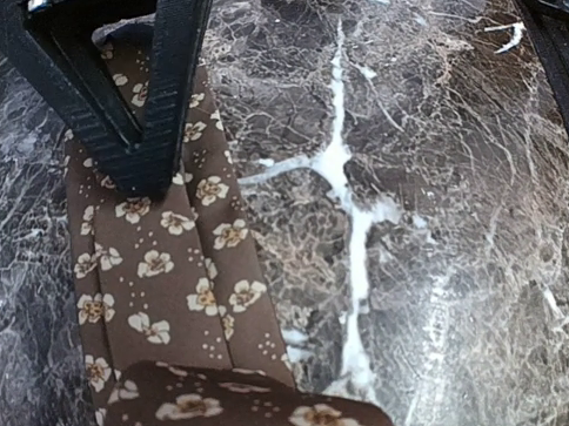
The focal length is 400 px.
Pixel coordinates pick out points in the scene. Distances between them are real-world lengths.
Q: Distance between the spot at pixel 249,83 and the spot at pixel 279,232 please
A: roughly 3 in
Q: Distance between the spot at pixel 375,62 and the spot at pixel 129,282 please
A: roughly 6 in
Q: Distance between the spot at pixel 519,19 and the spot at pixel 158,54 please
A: roughly 9 in
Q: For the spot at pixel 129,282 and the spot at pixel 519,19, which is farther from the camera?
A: The spot at pixel 519,19 is deeper.
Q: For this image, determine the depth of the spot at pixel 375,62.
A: The camera is 7 in from the spot at pixel 375,62.
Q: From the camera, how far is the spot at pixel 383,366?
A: Looks like 4 in.
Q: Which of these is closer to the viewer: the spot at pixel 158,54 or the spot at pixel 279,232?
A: I'd say the spot at pixel 158,54.
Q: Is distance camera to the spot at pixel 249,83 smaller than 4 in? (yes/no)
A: No
